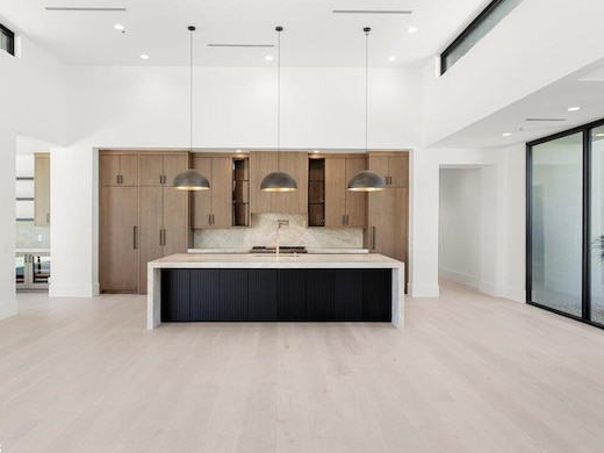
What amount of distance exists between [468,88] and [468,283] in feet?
14.3

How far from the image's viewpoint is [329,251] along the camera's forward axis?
24.5 feet

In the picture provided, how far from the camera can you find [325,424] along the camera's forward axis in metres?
2.65

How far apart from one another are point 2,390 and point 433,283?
6.35 metres

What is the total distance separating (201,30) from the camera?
5568 millimetres

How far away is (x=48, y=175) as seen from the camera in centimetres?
724

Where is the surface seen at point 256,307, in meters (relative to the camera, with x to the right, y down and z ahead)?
(-0.62, 1.09, 5.25)

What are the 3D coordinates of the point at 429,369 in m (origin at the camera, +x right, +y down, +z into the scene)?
(1.17, 1.32, 3.65)

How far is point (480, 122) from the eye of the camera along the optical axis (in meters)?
5.28

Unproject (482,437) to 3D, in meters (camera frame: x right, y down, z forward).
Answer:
(1.14, 1.34, 2.53)

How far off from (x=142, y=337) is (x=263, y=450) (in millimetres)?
2741

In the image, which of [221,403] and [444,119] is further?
[444,119]

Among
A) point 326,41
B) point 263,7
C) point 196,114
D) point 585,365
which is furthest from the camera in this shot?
point 196,114

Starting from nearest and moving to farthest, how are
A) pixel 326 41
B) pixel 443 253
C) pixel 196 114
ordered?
1. pixel 326 41
2. pixel 196 114
3. pixel 443 253

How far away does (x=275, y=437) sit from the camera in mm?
2483

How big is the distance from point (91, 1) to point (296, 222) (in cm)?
481

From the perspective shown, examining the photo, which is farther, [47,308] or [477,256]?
[477,256]

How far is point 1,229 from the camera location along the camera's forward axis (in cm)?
531

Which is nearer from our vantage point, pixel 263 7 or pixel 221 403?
pixel 221 403

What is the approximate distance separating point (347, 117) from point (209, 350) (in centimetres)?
480

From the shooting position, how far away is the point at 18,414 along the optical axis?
2704 mm

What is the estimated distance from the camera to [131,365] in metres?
3.65

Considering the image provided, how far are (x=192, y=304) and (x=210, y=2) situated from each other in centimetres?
389
